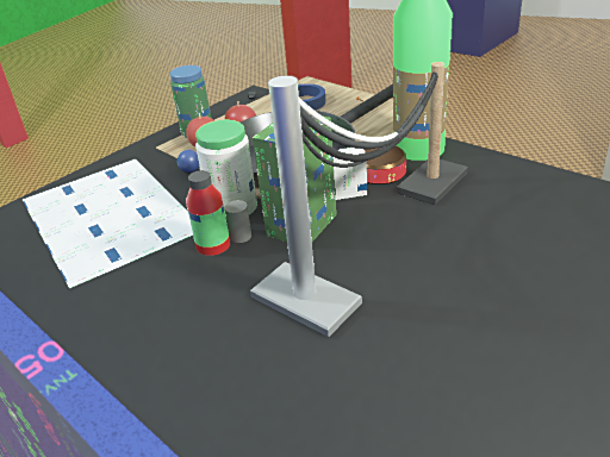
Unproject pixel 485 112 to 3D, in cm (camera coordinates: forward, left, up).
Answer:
(270.7, -81.3, 52.6)

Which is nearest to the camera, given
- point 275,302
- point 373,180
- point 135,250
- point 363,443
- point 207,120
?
point 363,443

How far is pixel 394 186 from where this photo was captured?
3.127ft

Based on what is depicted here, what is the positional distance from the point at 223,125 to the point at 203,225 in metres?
0.158

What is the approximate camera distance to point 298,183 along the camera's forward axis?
635 mm

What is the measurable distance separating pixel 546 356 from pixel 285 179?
0.337 metres

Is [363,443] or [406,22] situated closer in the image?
[363,443]

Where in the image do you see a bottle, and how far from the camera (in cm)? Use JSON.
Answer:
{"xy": [206, 214], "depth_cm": 80.2}

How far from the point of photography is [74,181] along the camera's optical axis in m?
1.050

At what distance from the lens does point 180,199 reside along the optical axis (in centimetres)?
97.2

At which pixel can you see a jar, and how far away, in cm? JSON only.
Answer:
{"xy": [188, 94], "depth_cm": 109.0}

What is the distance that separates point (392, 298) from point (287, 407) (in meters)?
0.201

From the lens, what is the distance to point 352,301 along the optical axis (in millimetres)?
722

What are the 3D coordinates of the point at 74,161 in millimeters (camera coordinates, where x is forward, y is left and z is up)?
(2646, 1048, 306)

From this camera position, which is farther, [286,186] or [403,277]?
[403,277]

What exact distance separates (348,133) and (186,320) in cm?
30.3

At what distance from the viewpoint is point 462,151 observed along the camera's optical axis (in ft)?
3.365

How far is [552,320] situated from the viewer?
0.695 metres

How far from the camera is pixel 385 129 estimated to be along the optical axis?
3.668ft
